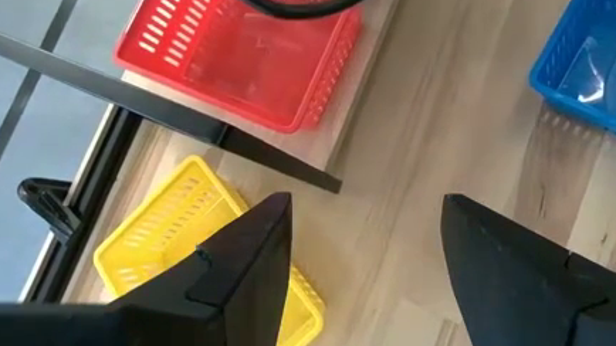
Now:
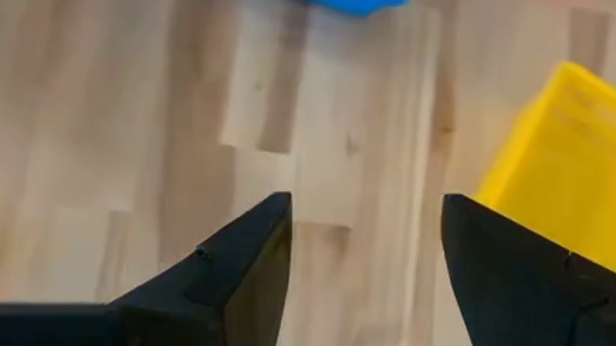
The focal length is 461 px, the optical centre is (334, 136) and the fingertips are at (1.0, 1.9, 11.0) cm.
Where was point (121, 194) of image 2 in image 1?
[455, 305]
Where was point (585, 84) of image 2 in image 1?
out of view
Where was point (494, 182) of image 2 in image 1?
out of view
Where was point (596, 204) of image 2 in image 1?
out of view
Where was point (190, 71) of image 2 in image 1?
[536, 206]
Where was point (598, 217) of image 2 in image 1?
out of view
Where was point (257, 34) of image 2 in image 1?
[610, 183]
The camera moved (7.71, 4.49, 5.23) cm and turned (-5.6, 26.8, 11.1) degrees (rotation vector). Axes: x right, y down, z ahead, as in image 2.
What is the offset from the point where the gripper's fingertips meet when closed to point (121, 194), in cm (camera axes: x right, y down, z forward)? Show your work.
In image 1: (455, 305)
Lens distortion: small
With the camera's turn undone = (455, 305) rotated by (5.6, -26.8, -11.1) degrees = (261, 247)
Parallax in x = 261 - 121 = 140 px
Pixels from centre = 261 - 334 = -73 px
Depth = (focal length * move right - pixels from centre * move ahead) / parallax = (461 * 7.71 - (-73) * 5.23) / 140 = (3554.31 - (-381.79)) / 140 = 3936.1 / 140 = 28.1 cm
Right of the camera = (x - centre x) * depth / focal length = (121 - 334) * 28.1 / 461 = -13.0 cm
Down from the camera = (y - centre y) * depth / focal length = (194 - 136) * 28.1 / 461 = 3.5 cm
Offset = (right, down, depth) - fingertips = (-13.0, 3.5, 28.1) - (1.0, 1.9, 11.0) = (-14.0, 1.6, 17.1) cm
Between the fingers? no
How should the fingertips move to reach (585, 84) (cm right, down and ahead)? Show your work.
In image 1: out of view, so can't triangulate
Depth: about 26.5 cm
Right of the camera: about 14.6 cm
Down from the camera: about -3.0 cm
Offset = (right, down, depth) - fingertips = (14.6, -3.0, 26.5) - (1.0, 1.9, 11.0) = (13.6, -4.9, 15.5) cm
Between the fingers? no
